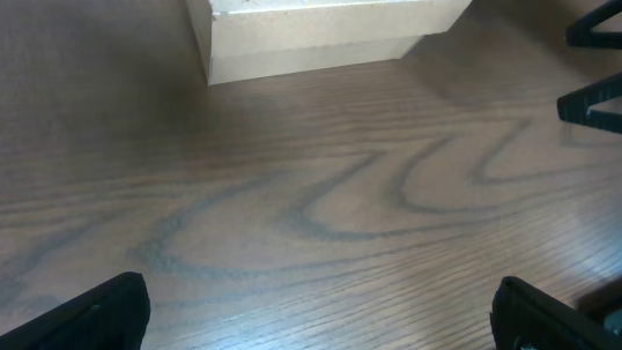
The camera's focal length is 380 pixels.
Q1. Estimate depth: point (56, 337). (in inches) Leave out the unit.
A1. 2.6

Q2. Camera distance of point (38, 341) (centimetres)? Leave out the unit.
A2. 6.3

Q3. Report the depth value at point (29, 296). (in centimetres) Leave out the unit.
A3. 24.8

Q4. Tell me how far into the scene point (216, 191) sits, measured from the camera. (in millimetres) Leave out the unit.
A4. 295

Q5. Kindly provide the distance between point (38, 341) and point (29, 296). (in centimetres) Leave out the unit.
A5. 23.6

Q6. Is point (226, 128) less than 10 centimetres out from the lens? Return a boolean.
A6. false

